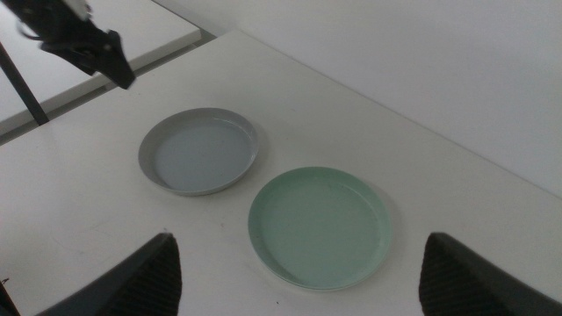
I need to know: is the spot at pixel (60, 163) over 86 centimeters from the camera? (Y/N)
N.

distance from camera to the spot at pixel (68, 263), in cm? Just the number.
51.0

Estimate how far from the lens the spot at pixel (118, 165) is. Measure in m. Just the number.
0.621

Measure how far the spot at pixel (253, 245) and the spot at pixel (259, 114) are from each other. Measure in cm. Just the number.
26.7

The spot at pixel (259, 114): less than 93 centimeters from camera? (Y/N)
Y.

